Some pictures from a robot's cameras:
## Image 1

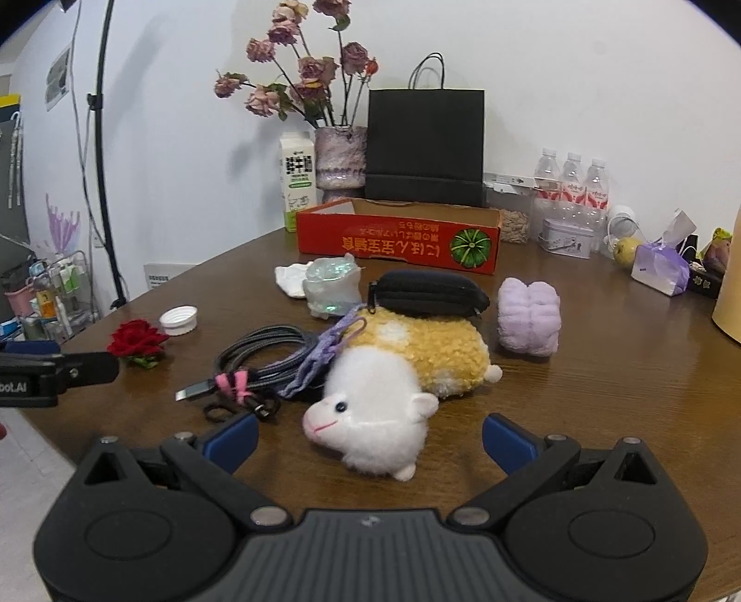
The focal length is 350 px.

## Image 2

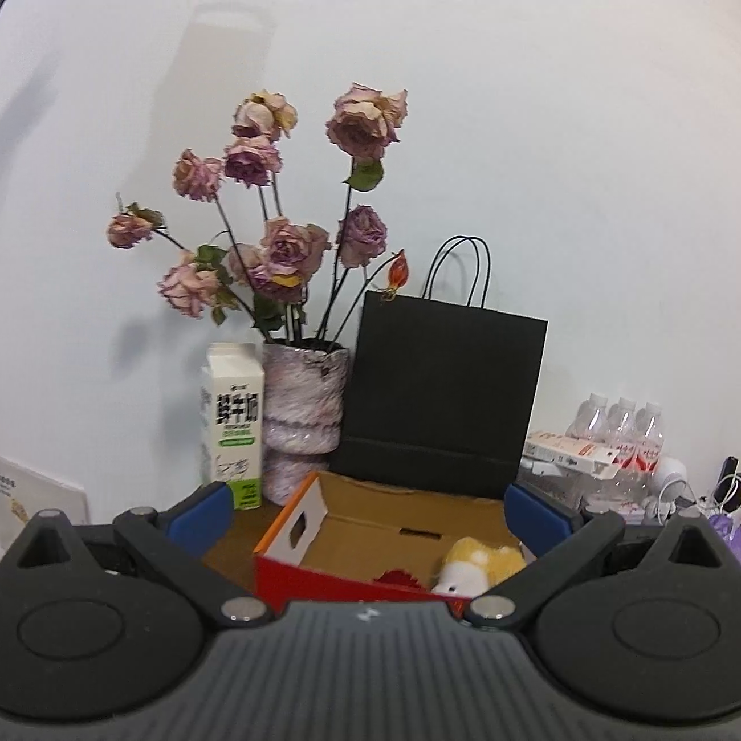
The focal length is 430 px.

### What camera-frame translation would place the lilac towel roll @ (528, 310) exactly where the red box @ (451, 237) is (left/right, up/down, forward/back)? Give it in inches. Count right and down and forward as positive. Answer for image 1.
-0.6, -4.6, +7.9

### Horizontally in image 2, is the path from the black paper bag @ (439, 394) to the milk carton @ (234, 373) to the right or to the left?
left

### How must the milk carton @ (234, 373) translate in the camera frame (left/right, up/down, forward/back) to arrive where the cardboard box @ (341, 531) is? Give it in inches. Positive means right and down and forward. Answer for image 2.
+5.4, +8.5, +1.0

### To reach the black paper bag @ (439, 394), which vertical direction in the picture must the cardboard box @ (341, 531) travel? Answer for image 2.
up

